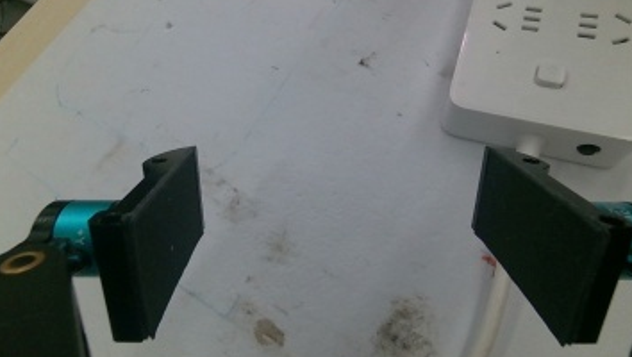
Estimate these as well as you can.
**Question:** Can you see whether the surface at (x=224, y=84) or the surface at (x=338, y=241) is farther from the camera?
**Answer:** The surface at (x=224, y=84)

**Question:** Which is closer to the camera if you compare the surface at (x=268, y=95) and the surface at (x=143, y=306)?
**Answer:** The surface at (x=143, y=306)

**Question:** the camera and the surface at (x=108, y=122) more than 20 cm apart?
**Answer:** Yes

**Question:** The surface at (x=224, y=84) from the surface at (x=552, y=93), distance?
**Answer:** 18.9 cm

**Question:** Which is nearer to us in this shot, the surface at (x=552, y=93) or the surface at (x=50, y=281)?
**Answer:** The surface at (x=50, y=281)

